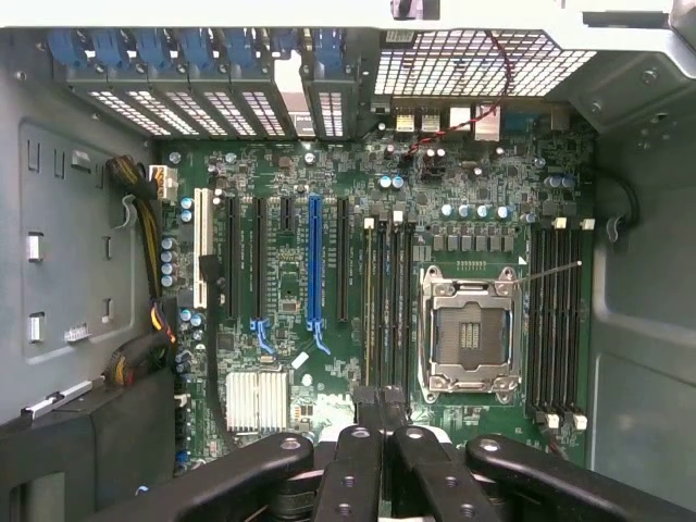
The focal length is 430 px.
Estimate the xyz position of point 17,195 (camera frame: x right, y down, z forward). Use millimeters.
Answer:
(-147, -32, 190)

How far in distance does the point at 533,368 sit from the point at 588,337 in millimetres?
48

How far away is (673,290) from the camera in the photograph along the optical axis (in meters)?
0.246

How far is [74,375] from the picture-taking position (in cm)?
23.0

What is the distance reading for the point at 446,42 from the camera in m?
0.211

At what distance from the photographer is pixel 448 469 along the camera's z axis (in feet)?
0.289

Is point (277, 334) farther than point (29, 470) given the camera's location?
Yes

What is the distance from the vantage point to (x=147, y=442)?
0.854 ft

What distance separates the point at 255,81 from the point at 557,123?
0.679ft

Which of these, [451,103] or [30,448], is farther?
[451,103]

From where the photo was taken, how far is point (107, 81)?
210 mm

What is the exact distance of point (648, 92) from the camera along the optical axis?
0.700 ft

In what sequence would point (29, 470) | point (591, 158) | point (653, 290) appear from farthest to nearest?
point (591, 158) > point (653, 290) > point (29, 470)

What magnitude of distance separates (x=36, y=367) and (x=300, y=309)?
165 mm

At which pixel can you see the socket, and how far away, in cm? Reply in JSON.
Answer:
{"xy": [470, 332], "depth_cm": 31.8}

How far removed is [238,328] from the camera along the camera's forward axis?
0.322 meters

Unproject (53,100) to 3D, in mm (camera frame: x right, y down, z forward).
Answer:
(-146, -83, 211)

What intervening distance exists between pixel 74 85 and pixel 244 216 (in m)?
0.134
